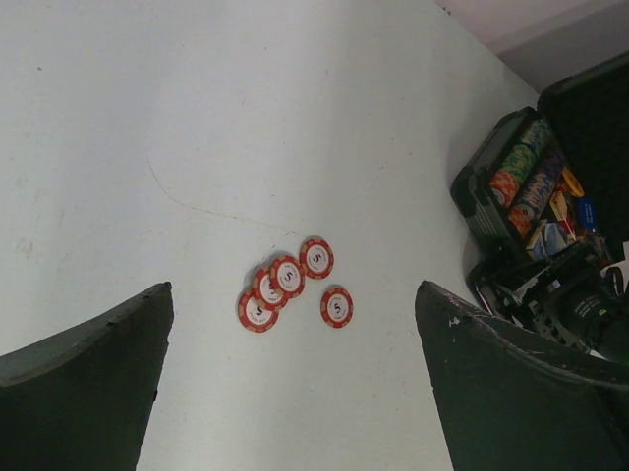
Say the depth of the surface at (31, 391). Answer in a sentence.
It's roughly 6.7 cm from the lens.
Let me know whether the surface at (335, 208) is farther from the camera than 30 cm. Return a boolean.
true
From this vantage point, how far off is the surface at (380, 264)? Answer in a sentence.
The camera is 46.4 cm from the surface at (380, 264).
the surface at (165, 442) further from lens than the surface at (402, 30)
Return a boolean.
false
